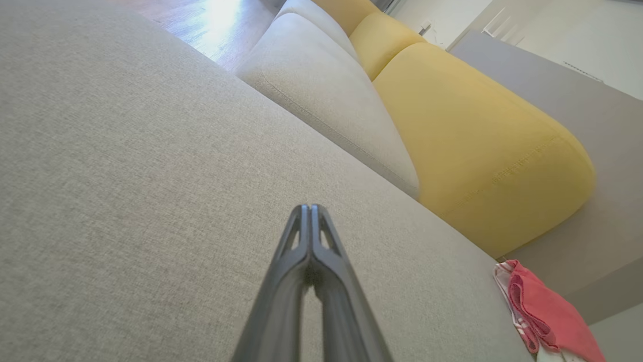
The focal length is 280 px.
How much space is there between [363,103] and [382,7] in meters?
3.087

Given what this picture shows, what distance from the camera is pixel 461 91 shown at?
95.4cm

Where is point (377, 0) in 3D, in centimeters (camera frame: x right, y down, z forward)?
(64.4, -207.7, 328.9)

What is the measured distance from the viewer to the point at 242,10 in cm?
223.9

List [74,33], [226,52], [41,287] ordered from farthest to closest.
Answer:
[226,52], [74,33], [41,287]

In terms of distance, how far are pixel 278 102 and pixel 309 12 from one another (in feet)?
4.881

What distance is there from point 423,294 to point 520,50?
4.712 feet

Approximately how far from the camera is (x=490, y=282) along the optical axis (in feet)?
1.565

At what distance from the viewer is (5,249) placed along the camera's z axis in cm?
11.9

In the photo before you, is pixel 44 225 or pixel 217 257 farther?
pixel 217 257

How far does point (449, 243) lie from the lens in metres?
0.476

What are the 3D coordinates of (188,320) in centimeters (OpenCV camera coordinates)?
(-7.5, 7.9, 15.1)

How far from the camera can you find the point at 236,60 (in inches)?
57.95

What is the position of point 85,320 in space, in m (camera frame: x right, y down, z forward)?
(-0.113, 0.067, 0.123)

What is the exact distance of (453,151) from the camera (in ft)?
2.734

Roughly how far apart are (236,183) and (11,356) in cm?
16.6

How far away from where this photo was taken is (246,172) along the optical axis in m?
0.257

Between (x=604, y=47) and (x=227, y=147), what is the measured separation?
1.740 m

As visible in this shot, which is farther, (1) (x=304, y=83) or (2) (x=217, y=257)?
(1) (x=304, y=83)

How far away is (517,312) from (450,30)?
6.297 ft

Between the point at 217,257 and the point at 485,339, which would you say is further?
the point at 485,339

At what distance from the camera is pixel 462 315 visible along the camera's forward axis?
1.101ft

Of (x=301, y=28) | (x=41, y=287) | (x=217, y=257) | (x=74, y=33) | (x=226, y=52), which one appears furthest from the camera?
(x=226, y=52)
